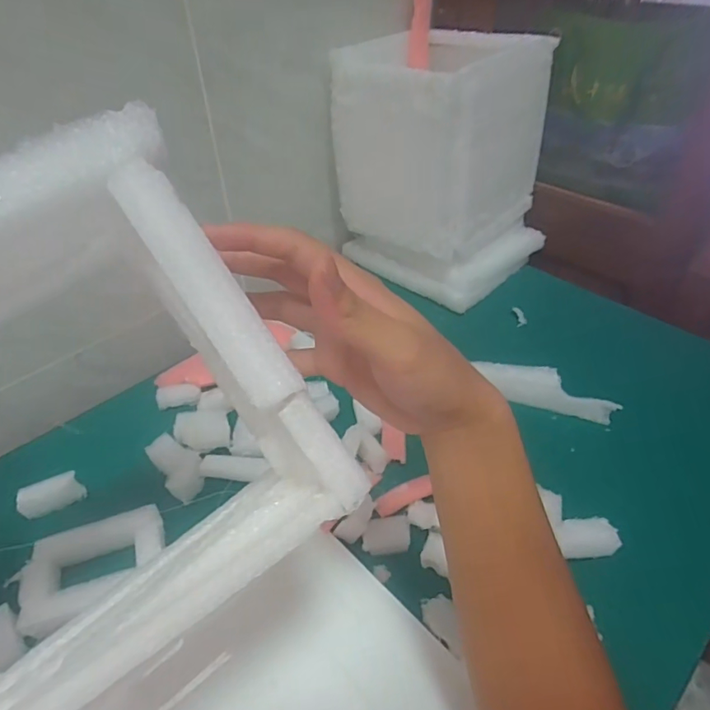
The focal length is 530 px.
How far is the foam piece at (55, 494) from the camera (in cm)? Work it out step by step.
Edges: (16, 509), (83, 485)
Real span ≈ 7.0 cm
Span in pixels = √((83 - 16)² + (509 - 485)²) = 71 px
Depth = focal length · real span / span in pixels = 530 · 7.0 / 71 = 52.3 cm
